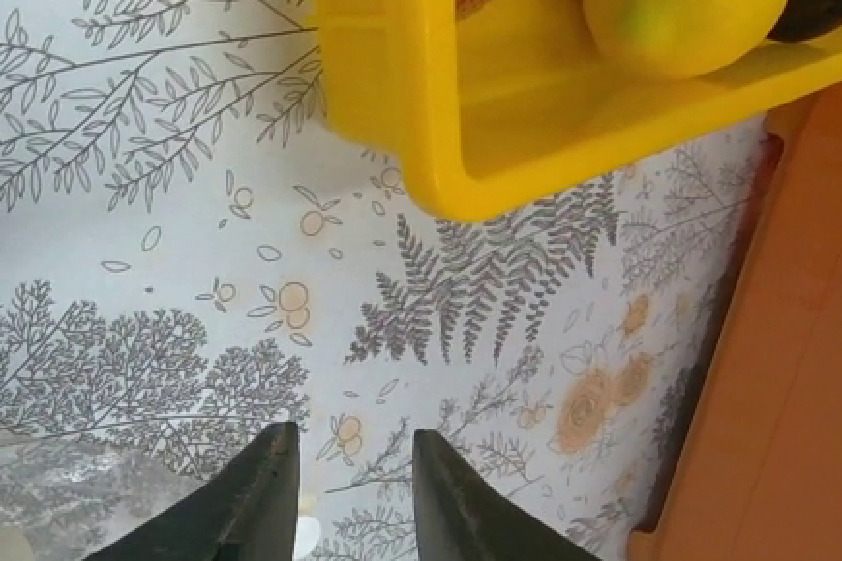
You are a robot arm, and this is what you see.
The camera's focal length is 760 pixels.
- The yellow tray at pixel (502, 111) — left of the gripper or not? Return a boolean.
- False
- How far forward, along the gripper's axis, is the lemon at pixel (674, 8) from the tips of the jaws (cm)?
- Around 15.2 cm
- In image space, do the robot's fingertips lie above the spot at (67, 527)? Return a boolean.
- True
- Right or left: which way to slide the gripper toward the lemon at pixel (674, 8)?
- Right
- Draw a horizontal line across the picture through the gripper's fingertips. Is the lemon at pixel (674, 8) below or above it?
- Above
